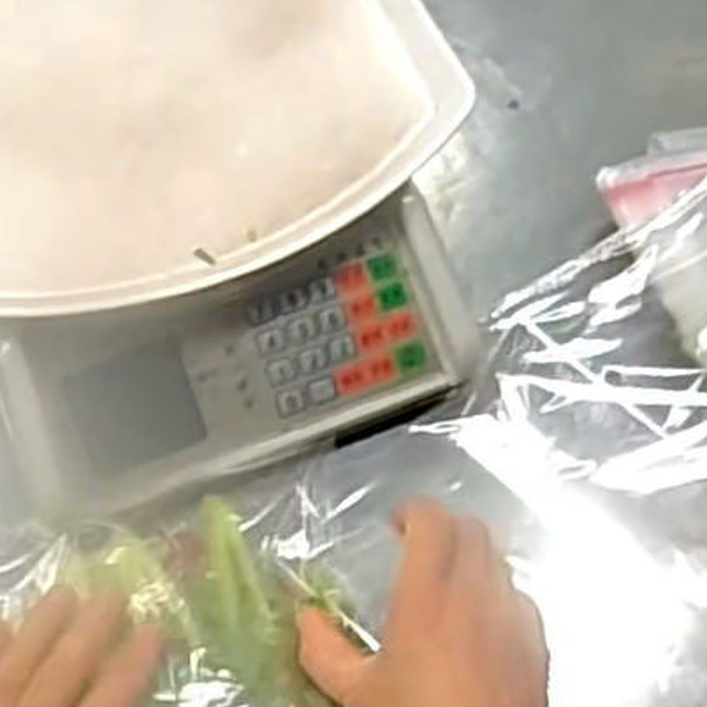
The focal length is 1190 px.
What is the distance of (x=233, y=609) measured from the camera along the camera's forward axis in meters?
0.516

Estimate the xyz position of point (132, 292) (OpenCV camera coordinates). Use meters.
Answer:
(-0.100, -0.028, 0.536)

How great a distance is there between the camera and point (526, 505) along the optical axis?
0.634 meters

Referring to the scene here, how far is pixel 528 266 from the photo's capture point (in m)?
0.689

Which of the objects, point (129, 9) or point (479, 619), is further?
point (129, 9)

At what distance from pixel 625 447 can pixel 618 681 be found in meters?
0.115

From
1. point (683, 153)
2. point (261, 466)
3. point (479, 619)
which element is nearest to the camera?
point (479, 619)

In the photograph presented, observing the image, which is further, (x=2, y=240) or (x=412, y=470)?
(x=412, y=470)

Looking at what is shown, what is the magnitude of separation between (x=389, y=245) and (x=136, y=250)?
0.129 m

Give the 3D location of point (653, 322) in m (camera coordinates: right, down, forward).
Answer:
(0.154, -0.016, 0.636)

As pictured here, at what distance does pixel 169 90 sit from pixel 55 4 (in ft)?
0.256

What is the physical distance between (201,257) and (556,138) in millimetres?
294

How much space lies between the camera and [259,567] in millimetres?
543

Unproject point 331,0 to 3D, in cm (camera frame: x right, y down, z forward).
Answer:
(-1.2, -18.1, 62.1)

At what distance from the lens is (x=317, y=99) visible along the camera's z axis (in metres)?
0.598

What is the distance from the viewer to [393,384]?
611 millimetres

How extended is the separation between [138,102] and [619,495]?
31.1 centimetres

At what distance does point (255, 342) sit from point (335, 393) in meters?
0.049

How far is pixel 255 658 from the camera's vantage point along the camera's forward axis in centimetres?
50.3

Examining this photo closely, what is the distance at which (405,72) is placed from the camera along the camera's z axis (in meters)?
0.602

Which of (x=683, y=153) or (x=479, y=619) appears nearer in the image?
(x=479, y=619)

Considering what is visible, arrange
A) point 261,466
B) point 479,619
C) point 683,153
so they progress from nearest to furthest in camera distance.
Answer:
1. point 479,619
2. point 261,466
3. point 683,153

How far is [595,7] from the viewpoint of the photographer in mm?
826
